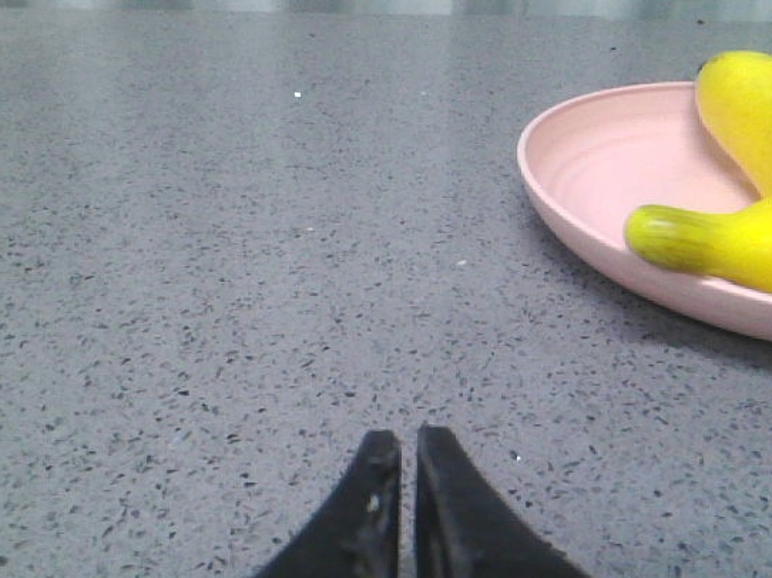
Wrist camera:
Question: tell me up or down in the wrist image to point at the pink plate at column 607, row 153
Answer: up

Question: So how far away from us is the pink plate in this picture?
Answer: about 32.1 cm

Question: How far is the pink plate displaced sideways from the gripper fingers?
Answer: right 9.5 cm

